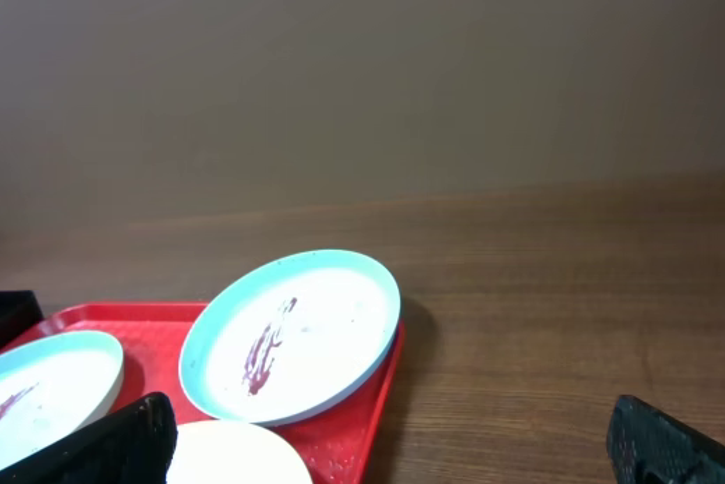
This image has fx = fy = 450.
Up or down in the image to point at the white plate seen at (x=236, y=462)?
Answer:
down
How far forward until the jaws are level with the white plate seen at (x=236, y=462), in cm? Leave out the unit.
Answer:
12.7
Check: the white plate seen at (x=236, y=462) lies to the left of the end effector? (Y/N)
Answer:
Y
